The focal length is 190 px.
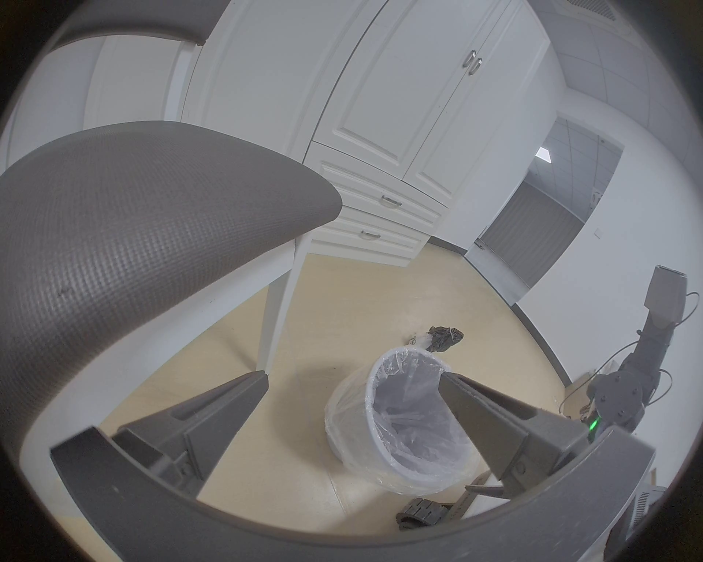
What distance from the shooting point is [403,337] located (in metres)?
0.71

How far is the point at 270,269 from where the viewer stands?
6.72 inches

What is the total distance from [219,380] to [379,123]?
2.847 feet

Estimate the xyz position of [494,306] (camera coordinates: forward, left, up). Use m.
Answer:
(1.499, -1.323, -0.224)

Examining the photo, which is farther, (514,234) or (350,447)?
(514,234)

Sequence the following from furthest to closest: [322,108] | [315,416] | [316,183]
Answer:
[322,108]
[315,416]
[316,183]

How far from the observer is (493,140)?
2.225ft

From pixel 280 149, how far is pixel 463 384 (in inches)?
26.56

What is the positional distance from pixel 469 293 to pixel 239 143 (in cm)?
170.1

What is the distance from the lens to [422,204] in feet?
2.75

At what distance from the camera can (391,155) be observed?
0.62 meters

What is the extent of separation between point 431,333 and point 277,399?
20.41 inches

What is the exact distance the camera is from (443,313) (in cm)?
98.1

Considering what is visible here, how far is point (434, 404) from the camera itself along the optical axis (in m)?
0.32

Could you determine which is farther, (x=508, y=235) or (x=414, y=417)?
(x=508, y=235)

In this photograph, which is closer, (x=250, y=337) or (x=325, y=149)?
(x=250, y=337)

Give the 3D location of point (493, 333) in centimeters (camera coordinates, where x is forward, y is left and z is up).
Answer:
(110.6, -99.0, -35.4)

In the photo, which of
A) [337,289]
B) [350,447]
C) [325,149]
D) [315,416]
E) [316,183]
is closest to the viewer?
[316,183]

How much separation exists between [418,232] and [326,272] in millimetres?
542

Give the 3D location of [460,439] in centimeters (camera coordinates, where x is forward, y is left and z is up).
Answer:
(25.5, -20.0, -28.8)

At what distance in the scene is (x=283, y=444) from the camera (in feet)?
1.01

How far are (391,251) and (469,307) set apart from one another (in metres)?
0.75

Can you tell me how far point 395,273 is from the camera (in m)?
1.08
